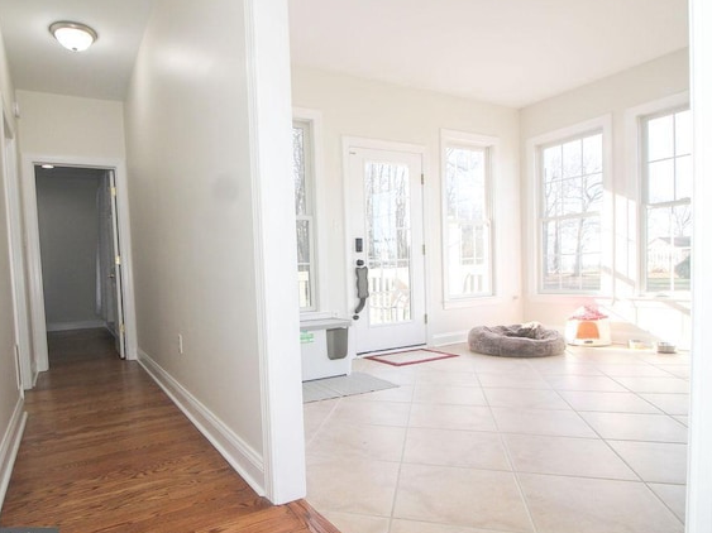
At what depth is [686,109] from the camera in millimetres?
3921

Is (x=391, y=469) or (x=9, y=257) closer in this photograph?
(x=391, y=469)

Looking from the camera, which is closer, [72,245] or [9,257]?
[9,257]

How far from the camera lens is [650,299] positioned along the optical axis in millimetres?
4148

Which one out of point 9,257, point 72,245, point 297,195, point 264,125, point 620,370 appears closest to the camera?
point 264,125

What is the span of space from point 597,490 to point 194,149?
237 centimetres

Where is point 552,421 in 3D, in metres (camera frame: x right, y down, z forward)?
(1.05, 0.83, 2.34)

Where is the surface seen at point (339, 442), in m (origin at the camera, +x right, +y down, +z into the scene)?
(-0.08, 0.86, 2.18)

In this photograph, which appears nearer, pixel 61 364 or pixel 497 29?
pixel 497 29

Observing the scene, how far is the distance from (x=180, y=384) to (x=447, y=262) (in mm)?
2968

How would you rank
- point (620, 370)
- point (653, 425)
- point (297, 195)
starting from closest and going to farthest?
point (653, 425) → point (620, 370) → point (297, 195)

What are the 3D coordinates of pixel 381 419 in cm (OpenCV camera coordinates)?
(14, 86, 249)

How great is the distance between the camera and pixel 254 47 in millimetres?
1583

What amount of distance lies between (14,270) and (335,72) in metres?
3.03

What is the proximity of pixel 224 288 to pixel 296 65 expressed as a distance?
2769 millimetres

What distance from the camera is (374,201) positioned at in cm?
442

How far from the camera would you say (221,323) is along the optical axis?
2.07 metres

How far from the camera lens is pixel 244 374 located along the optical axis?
5.97ft

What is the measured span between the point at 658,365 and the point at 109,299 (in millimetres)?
5901

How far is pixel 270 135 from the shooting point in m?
1.61

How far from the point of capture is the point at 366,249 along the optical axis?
4.33 m

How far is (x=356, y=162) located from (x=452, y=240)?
144 centimetres

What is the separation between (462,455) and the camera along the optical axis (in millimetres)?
1962
